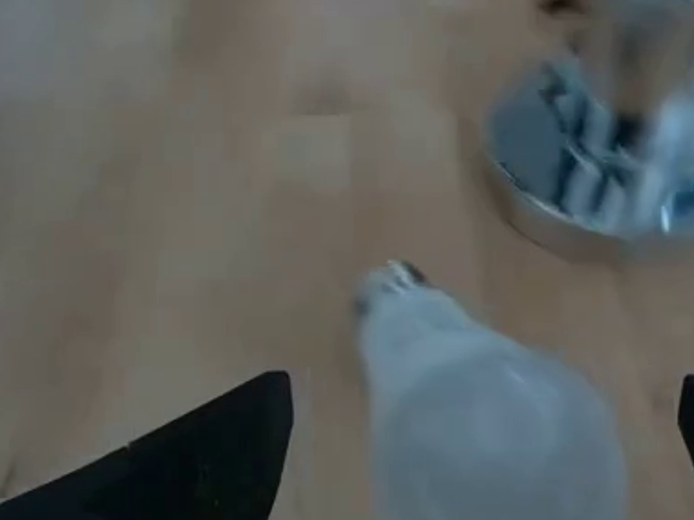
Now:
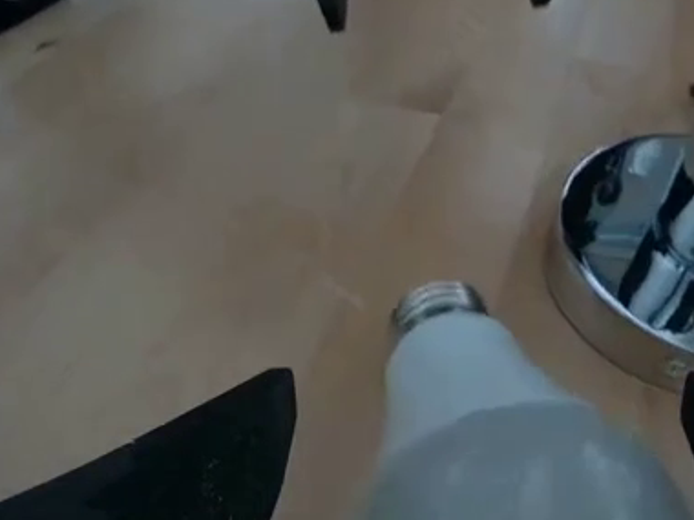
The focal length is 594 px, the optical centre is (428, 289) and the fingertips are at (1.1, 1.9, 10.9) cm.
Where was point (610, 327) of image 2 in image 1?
[565, 236]
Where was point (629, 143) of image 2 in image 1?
[520, 74]
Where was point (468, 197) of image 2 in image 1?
[406, 171]
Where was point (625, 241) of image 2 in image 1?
[550, 161]
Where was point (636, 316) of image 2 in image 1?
[581, 220]
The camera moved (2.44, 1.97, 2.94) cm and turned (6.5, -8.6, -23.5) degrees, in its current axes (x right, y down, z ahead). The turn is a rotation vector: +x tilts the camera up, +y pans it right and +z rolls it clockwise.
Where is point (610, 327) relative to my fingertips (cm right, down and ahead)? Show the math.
Match in image 1: (565, 236)
Lens distortion: small
Corrected for the turn = (565, 236) rotated by (-6.5, 8.6, 23.5) degrees = (657, 382)
Shift in y = 382 - 327 = 55 px
Pixels from centre = 382 - 289 = 93 px
Depth = (focal length * move down - pixels from centre * move ahead) / shift = (594 * 1.97 - 93 * 2.94) / 55 = (1170.18 - 273.42) / 55 = 896.76 / 55 = 16.3 cm
Right of the camera = (x - centre x) * depth / focal length = (610 - 428) * 16.3 / 594 = 5.0 cm
Down from the camera = (y - centre y) * depth / focal length = (327 - 289) * 16.3 / 594 = 1.0 cm
Offset = (right, down, depth) - fingertips = (5.0, 1.0, 16.3) - (1.1, 1.9, 10.9) = (3.9, -0.9, 5.4) cm
Between the fingers? no
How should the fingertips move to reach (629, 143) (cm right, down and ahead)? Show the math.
Match in image 1: (520, 74)
Lens distortion: small
Corrected for the turn = (520, 74) rotated by (-6.5, 8.6, 23.5) degrees = (675, 211)
Shift in y = 211 - 143 = 68 px
Pixels from centre = 211 - 289 = -78 px
Depth = (focal length * move down - pixels from centre * move ahead) / shift = (594 * 1.97 - (-78) * 2.94) / 68 = (1170.18 - (-229.32)) / 68 = 1399.5 / 68 = 20.6 cm
Right of the camera = (x - centre x) * depth / focal length = (629 - 428) * 20.6 / 594 = 7.0 cm
Down from the camera = (y - centre y) * depth / focal length = (143 - 289) * 20.6 / 594 = -5.1 cm
Offset = (right, down, depth) - fingertips = (7.0, -5.1, 20.6) - (1.1, 1.9, 10.9) = (5.9, -7.0, 9.7) cm
Between the fingers? no
